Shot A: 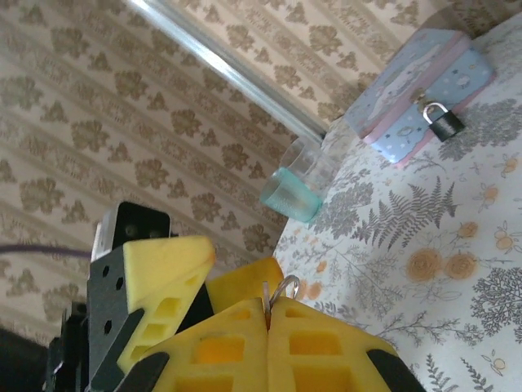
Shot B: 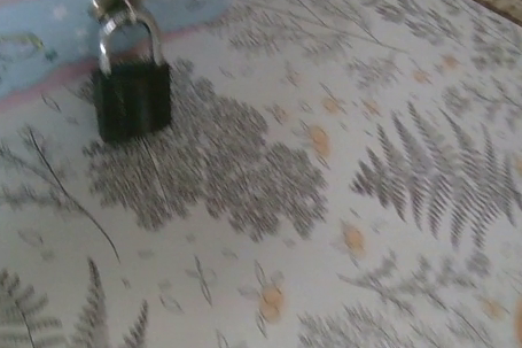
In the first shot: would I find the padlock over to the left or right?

right

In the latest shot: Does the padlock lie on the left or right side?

left

